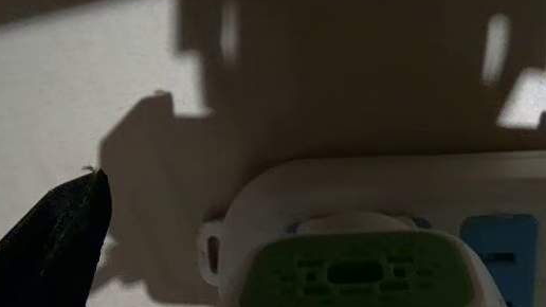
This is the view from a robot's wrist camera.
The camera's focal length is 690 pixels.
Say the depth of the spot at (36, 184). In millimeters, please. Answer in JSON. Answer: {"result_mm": 196}
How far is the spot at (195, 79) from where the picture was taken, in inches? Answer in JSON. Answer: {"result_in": 7.3}
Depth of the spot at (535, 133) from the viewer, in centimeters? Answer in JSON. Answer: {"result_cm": 18.1}
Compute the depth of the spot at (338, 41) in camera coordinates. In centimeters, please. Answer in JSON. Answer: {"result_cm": 17.9}
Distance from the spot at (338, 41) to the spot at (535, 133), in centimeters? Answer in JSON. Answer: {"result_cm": 5.8}
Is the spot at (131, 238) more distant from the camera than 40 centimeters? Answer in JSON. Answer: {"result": false}
